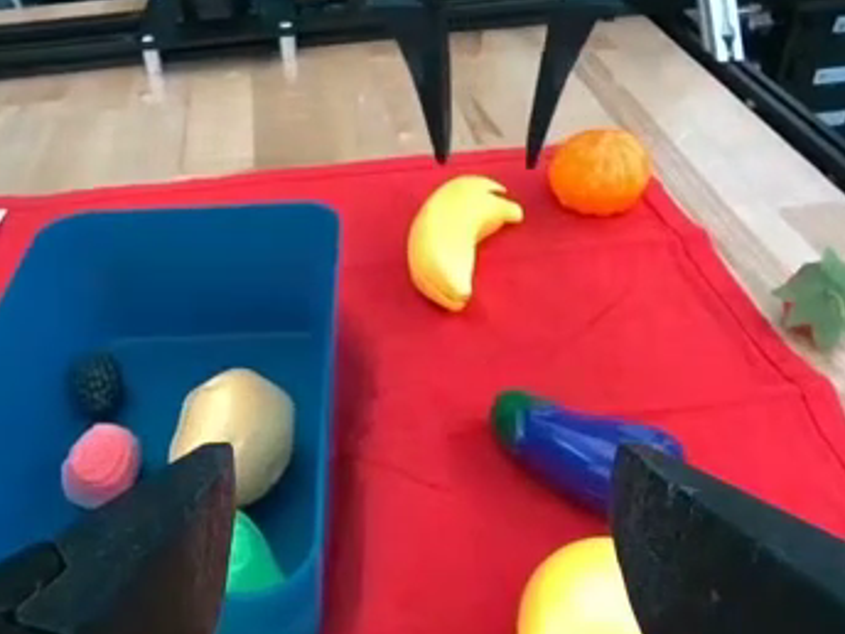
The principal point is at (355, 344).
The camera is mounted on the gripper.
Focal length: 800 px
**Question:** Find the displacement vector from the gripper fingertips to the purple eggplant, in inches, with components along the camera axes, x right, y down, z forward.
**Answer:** (2.5, 0.6, 6.7)

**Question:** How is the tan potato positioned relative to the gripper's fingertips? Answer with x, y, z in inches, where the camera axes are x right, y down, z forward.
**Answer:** (-2.1, 0.1, 6.9)

